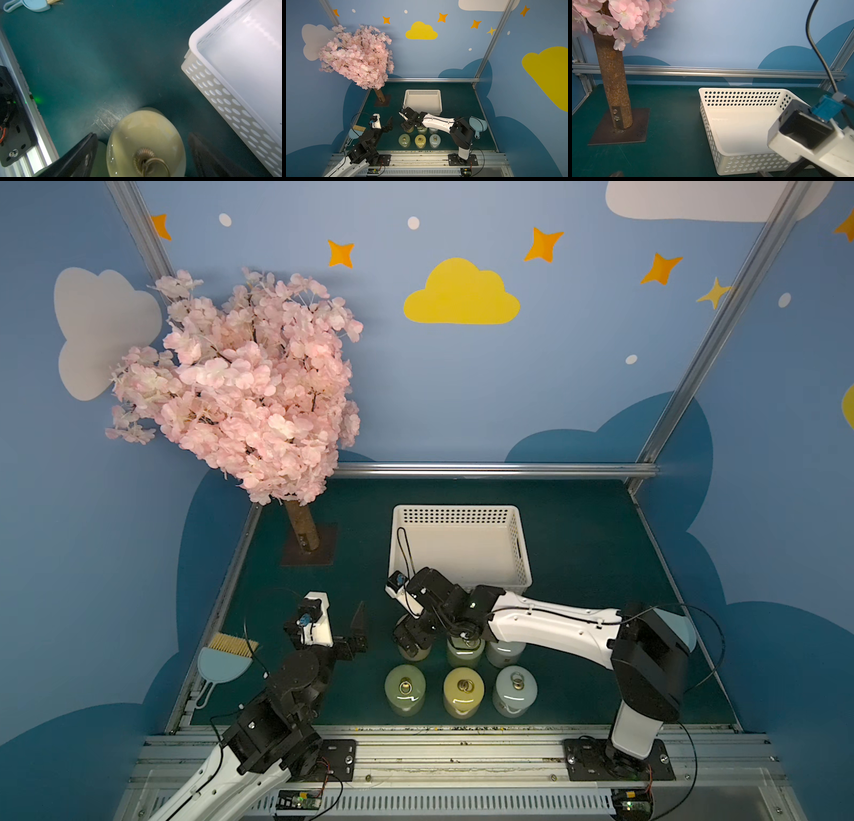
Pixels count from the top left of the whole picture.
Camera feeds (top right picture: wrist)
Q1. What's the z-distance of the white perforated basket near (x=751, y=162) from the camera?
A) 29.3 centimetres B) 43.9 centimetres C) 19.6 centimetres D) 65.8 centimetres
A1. A

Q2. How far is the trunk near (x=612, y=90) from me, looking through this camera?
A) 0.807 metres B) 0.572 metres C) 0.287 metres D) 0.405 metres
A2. C

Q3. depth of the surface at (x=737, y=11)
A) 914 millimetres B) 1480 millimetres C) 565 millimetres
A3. C

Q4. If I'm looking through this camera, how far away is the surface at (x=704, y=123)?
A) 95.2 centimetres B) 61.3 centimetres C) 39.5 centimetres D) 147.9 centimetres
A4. C

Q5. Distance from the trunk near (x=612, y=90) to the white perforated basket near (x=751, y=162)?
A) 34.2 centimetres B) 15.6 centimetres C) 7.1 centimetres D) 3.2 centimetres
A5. A

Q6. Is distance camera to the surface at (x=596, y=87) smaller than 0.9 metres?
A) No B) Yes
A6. B

